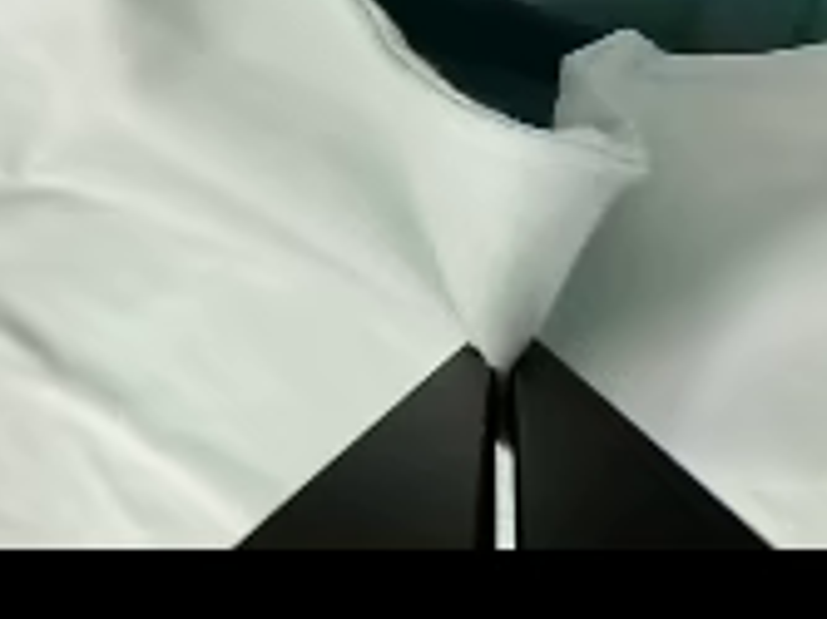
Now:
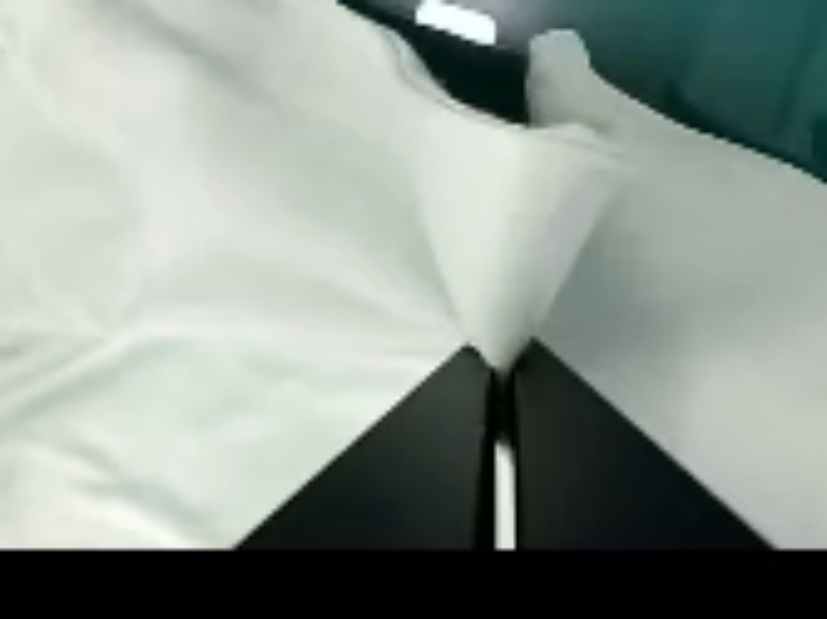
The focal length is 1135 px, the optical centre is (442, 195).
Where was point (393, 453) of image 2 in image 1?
on the gripper
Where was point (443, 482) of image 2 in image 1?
on the gripper
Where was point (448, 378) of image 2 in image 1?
on the gripper
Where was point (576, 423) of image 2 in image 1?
on the gripper
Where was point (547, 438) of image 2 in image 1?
on the gripper
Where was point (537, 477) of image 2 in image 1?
on the gripper
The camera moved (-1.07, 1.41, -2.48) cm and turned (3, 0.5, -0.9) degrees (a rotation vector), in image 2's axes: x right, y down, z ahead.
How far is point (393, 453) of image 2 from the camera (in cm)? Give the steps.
In image 1: it moves with the camera, so can't triangulate
Estimated depth ≈ 12.3 cm
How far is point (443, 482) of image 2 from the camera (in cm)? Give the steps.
In image 1: it moves with the camera, so can't triangulate
Estimated depth ≈ 11.7 cm
